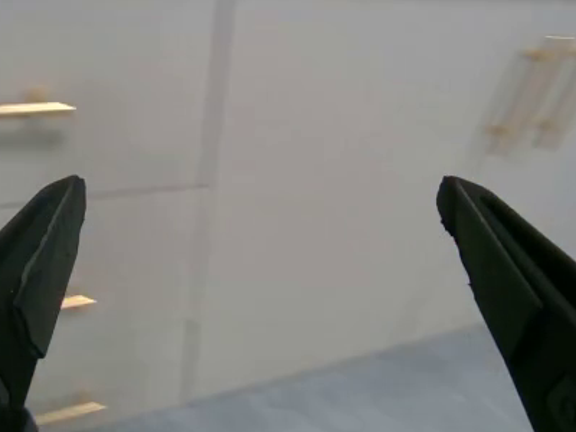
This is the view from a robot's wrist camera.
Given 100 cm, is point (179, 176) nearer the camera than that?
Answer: yes
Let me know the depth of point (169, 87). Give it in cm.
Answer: 44.0 cm
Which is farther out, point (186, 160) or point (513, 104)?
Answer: point (513, 104)
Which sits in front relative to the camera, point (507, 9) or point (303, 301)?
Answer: point (507, 9)
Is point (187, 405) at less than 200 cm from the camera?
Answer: yes
